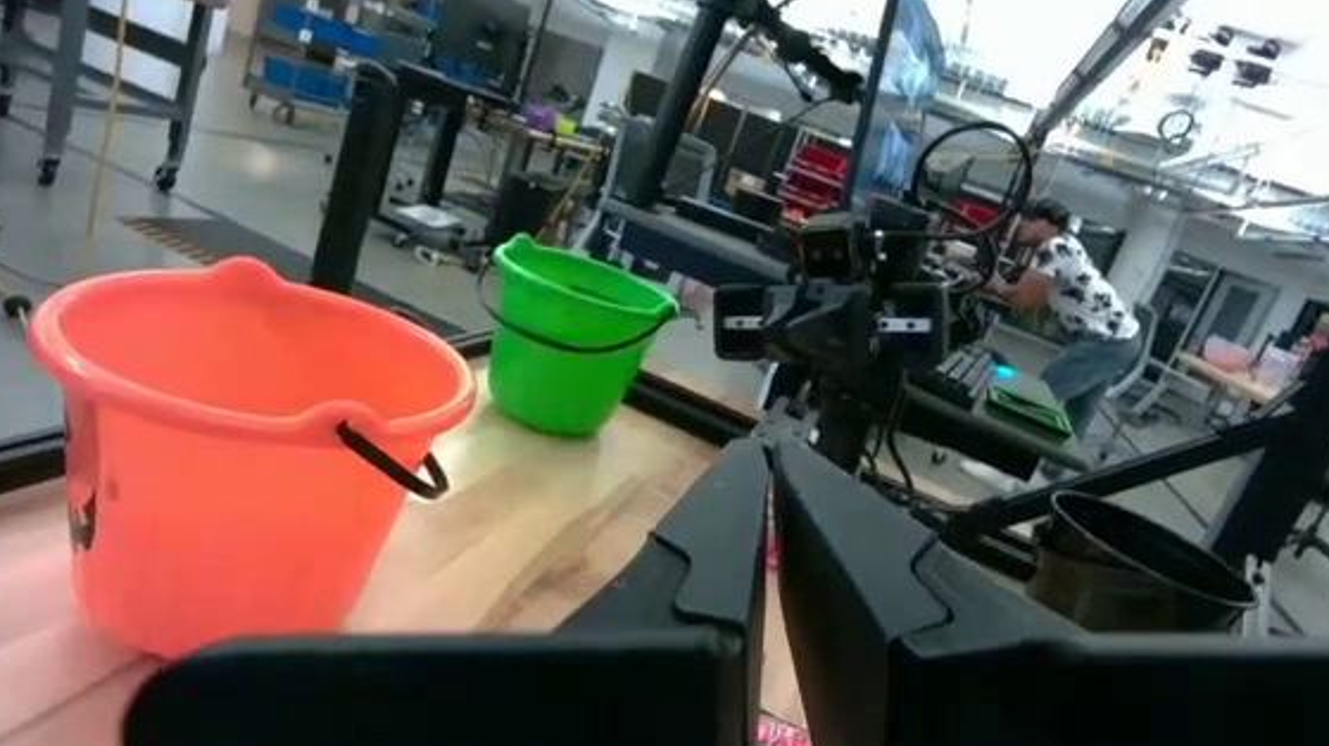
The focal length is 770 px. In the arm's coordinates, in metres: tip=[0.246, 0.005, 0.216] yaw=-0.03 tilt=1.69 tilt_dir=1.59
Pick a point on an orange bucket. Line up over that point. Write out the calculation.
Orange bucket: at (262, 478)
Where the gripper would land: below the image
Offset right in the image ≈ -0.136 m
Offset up in the image ≈ 0.157 m
Image right, in the arm's axes = (cos(yaw), sin(yaw)) = (cos(-0.03), sin(-0.03)) = (1.000, -0.030)
Image up, in the arm's axes = (-sin(yaw), cos(yaw)) = (0.030, 1.000)
Move = offset right × image right + offset up × image up = -0.136 × (1.000, -0.030) + 0.157 × (0.030, 1.000) = (-0.131, 0.161) m
New position = tip + move = (0.246, 0.005) + (-0.131, 0.161) = (0.115, 0.166) m
Distance to move = √((-0.131)² + 0.161²) = 0.208 m
Lined up already (within 0.02 m)? 0.208 ≥ 0.02, so no
